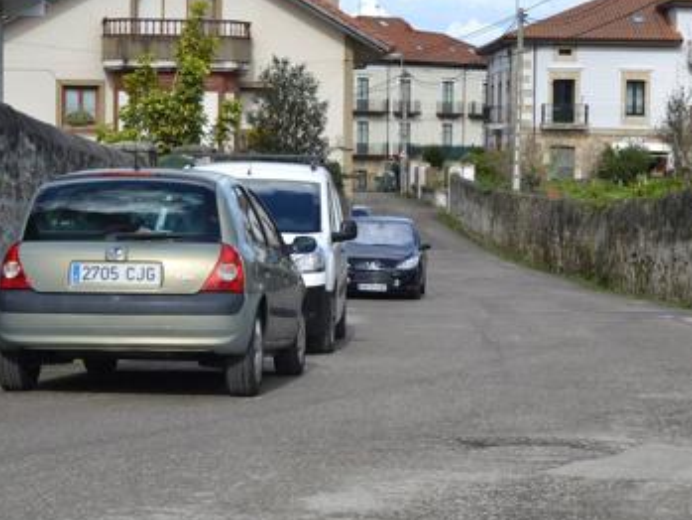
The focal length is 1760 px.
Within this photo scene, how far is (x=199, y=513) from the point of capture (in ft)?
23.9

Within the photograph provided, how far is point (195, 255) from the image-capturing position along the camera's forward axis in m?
11.8

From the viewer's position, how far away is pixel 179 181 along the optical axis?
12258 mm

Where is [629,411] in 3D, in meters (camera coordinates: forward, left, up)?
(11.60, -1.87, -1.00)

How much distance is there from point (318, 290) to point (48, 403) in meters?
5.37

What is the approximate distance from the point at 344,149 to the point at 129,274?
47.5 meters

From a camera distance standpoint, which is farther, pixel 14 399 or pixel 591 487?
pixel 14 399

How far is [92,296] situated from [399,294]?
19121 mm

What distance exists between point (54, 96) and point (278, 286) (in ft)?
144

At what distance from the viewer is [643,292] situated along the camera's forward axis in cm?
3746

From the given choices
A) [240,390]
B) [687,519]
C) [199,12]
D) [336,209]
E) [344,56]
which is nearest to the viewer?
[687,519]

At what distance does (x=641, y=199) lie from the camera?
38.7m

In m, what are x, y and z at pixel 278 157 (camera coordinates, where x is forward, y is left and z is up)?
(19.13, 0.73, 1.11)

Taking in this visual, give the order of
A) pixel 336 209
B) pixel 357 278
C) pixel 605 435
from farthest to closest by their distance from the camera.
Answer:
pixel 357 278, pixel 336 209, pixel 605 435

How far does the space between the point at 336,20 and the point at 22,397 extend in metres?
45.6

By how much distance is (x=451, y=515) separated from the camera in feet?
24.3

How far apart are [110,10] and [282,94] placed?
6576 millimetres

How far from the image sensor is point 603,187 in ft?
191

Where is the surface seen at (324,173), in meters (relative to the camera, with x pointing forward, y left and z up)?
(18.44, 0.23, 0.90)

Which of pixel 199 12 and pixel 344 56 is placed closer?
pixel 199 12

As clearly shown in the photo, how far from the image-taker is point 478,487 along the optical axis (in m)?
8.18

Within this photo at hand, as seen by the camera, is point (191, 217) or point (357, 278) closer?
point (191, 217)

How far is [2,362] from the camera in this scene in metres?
12.2
